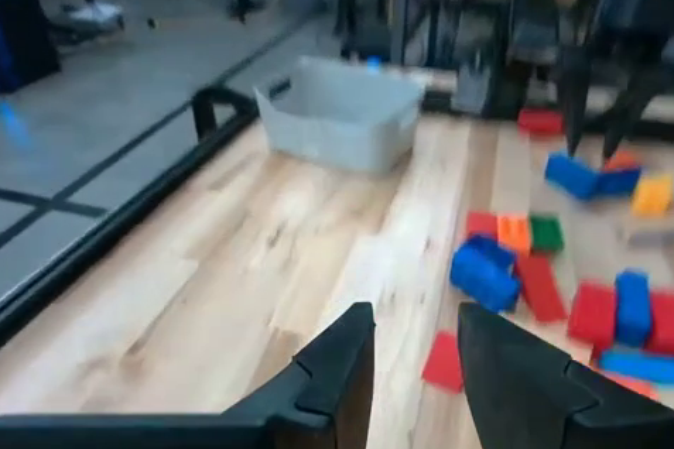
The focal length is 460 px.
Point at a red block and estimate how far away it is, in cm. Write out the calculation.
Position in the image: (591, 319)
Endpoints: (571, 310), (615, 320)
Size in pixels = √((615 − 571)² + (320 − 310)²) = 45 px
Physical size ≈ 3.4 cm
Depth = focal length × physical size / size in pixels = 460 × 3.4 / 45 = 34.8 cm
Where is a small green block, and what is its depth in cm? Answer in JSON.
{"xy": [547, 242], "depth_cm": 45.6}
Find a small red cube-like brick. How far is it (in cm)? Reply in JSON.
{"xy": [673, 340], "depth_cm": 34.6}
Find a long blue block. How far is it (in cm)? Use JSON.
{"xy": [657, 369], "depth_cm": 34.1}
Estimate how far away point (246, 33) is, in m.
3.89
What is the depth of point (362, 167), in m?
0.57
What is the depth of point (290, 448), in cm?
4.0
